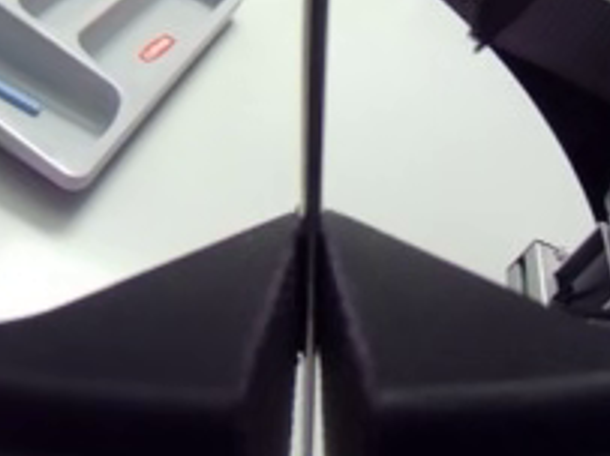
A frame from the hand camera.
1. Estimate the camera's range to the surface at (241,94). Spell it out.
five hundred fourteen millimetres
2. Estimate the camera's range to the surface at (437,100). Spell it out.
six hundred twenty-one millimetres
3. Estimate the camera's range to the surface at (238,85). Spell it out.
five hundred nineteen millimetres
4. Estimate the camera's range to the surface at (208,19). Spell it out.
five hundred eight millimetres
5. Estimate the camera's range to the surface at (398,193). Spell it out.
five hundred twelve millimetres
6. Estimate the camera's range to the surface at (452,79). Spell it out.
six hundred sixty-three millimetres
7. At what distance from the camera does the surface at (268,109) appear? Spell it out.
five hundred fifteen millimetres
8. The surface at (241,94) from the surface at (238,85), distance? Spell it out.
ten millimetres
